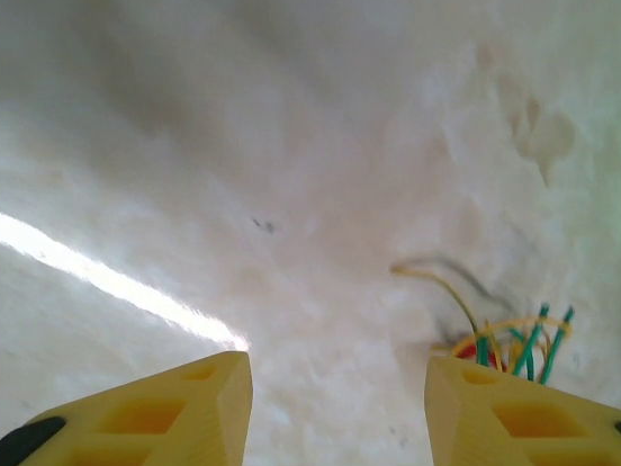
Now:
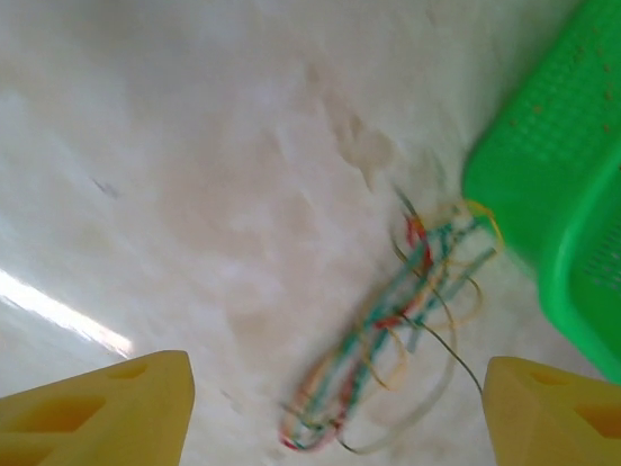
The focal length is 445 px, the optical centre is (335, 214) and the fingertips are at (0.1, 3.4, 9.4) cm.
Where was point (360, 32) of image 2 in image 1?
out of view
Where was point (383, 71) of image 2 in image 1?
[565, 37]
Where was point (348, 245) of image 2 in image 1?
[522, 254]
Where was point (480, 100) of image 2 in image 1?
out of view
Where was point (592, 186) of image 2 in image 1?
out of view
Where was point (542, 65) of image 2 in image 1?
out of view
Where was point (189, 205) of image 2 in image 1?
[350, 231]
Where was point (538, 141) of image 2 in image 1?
out of view
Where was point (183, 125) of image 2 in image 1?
[342, 139]
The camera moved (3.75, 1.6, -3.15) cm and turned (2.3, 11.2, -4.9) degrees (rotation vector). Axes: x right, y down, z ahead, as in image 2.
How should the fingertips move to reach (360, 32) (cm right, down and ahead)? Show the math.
Match in image 1: out of view, so can't triangulate
Depth by eye ≈ 21.2 cm
Right of the camera = (x - centre x) * depth / focal length = (360 - 335) * 21.2 / 445 = 1.2 cm
Down from the camera = (y - centre y) * depth / focal length = (32 - 214) * 21.2 / 445 = -8.7 cm
Offset = (right, down, depth) - fingertips = (1.2, -8.7, 21.2) - (0.1, 3.4, 9.4) = (1.1, -12.1, 11.8) cm
Between the fingers? no
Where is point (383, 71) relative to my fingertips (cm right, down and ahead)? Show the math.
Match in image 1: (565, 37)
Lens distortion: small
Without the rotation = (565, 37) rotated by (-2.3, -11.2, 4.9) degrees = (473, 85)
Parallax in x = 473 - 383 = 90 px
Pixels from centre = 473 - 335 = 138 px
Depth = (focal length * move right - pixels from centre * move ahead) / parallax = (445 * 3.75 - 138 * (-3.15)) / 90 = (1668.75 - (-434.7)) / 90 = 2103.45 / 90 = 23.4 cm
Right of the camera = (x - centre x) * depth / focal length = (383 - 335) * 23.4 / 445 = 2.5 cm
Down from the camera = (y - centre y) * depth / focal length = (71 - 214) * 23.4 / 445 = -7.5 cm
Offset = (right, down, depth) - fingertips = (2.5, -7.5, 23.4) - (0.1, 3.4, 9.4) = (2.4, -10.9, 14.0) cm
Between the fingers? no
